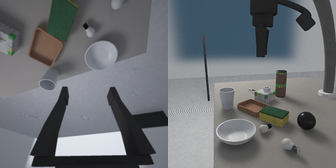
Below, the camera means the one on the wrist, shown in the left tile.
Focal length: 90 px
the bulb at (x=89, y=30) depth estimate = 25.5 centimetres
range to the tray at (x=44, y=47) = 31.0 centimetres
the box at (x=8, y=39) distance to camera = 25.5 centimetres
deeper of the sponge at (x=61, y=18) and the point at (x=48, y=105) = the point at (x=48, y=105)
range to the bowl at (x=101, y=55) = 33.2 centimetres
further back: the cup at (x=50, y=77) or the point at (x=100, y=112) = the point at (x=100, y=112)
the point at (x=42, y=109) depth from viewpoint = 246.1 centimetres
